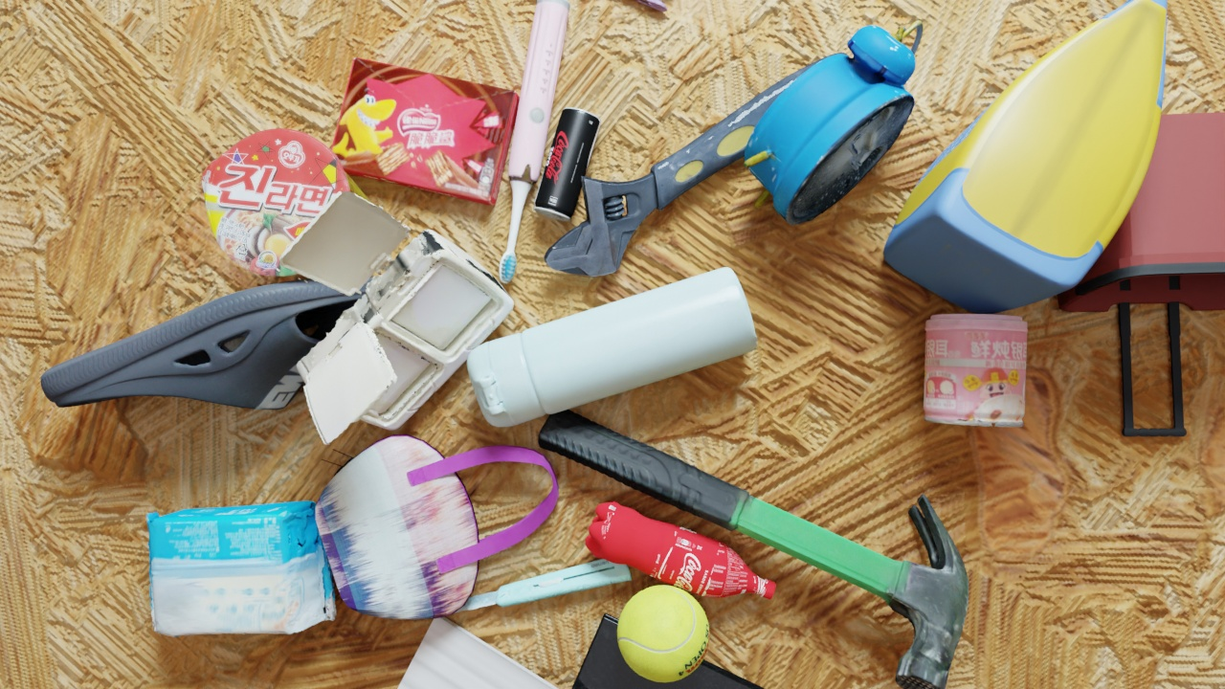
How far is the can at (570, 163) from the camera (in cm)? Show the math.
Opposite edges: (581, 109), (551, 217)
True size parallel to the image plane ≈ 8.5 cm
Size in pixels = √((581 - 551)² + (217 - 109)²) = 112 px
Focal length ≈ 880 px
Distance from the camera = focal length · true size / size in pixels = 880 · 8.5 / 112 = 66.8 cm
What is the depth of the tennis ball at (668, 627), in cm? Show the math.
Opposite edges: (663, 584), (663, 682)
True size parallel to the image plane ≈ 6.9 cm
Size in pixels = 682 - 584 = 98 px
Distance from the camera = focal length · true size / size in pixels = 880 · 6.9 / 98 = 62.0 cm
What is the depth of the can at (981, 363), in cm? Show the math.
Opposite edges: (974, 314), (974, 425)
True size parallel to the image plane ≈ 7.9 cm
Size in pixels = 425 - 314 = 111 px
Distance from the camera = focal length · true size / size in pixels = 880 · 7.9 / 111 = 62.6 cm
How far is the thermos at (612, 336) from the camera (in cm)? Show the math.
Opposite edges: (474, 393), (749, 305)
True size parallel to the image plane ≈ 21.0 cm
Size in pixels = √((749 - 474)² + (393 - 305)²) = 289 px
Distance from the camera = focal length · true size / size in pixels = 880 · 21.0 / 289 = 63.9 cm
